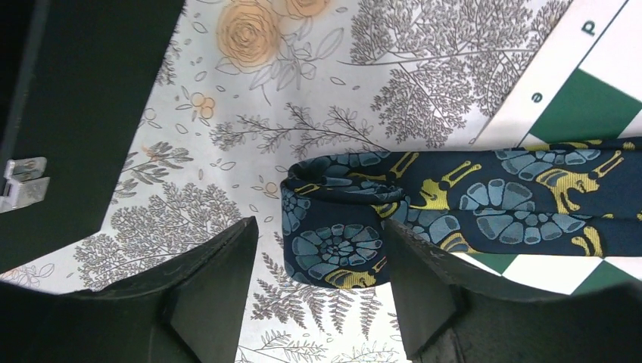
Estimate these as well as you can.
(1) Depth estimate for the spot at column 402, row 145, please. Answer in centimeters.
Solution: Maybe 18.6 centimeters.
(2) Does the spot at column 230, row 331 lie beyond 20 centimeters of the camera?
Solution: no
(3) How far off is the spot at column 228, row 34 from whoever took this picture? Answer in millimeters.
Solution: Its depth is about 190 millimeters.
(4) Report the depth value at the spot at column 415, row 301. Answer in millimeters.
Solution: Its depth is about 100 millimeters.
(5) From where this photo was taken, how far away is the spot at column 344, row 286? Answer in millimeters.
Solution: Somewhere near 159 millimeters.
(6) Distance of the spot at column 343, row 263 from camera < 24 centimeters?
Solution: yes
